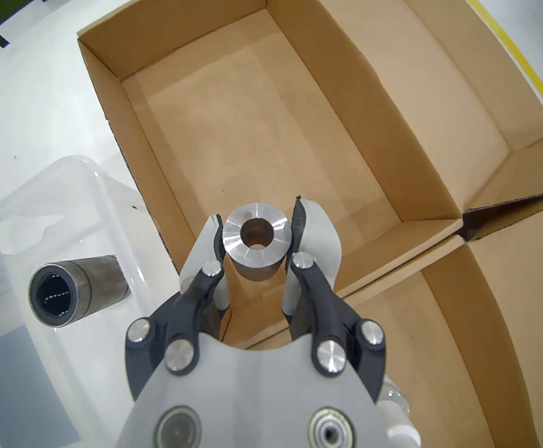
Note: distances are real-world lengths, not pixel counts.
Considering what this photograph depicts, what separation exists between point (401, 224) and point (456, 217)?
5.5cm

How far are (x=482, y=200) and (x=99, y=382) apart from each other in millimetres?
409

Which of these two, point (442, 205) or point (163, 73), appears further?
point (163, 73)

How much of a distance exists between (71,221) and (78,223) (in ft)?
0.034

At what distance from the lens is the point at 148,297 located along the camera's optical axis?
0.119 metres

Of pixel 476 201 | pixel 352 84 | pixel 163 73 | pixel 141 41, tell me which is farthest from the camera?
pixel 163 73

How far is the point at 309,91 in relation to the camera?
22.3cm

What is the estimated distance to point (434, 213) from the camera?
16.5 centimetres

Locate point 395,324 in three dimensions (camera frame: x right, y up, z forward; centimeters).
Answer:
(13.2, -11.2, 20.0)

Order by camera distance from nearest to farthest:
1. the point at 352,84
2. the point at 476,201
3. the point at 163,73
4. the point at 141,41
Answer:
1. the point at 476,201
2. the point at 352,84
3. the point at 141,41
4. the point at 163,73

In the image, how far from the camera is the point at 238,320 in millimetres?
181

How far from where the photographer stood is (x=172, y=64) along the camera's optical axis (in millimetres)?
231

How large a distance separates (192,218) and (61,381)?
0.247 meters

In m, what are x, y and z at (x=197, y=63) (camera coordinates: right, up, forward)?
(-0.080, 0.177, 0.230)

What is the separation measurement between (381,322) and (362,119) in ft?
0.666

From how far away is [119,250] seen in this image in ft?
0.397

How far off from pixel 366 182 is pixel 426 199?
0.059 m

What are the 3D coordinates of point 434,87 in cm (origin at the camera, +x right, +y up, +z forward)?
(16.7, 12.7, 18.7)

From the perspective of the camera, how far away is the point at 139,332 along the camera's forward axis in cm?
6.6

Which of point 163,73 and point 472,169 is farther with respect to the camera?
point 163,73

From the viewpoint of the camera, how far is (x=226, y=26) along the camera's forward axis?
233 mm

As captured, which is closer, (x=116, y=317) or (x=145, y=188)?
(x=145, y=188)

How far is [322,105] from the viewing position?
0.726ft
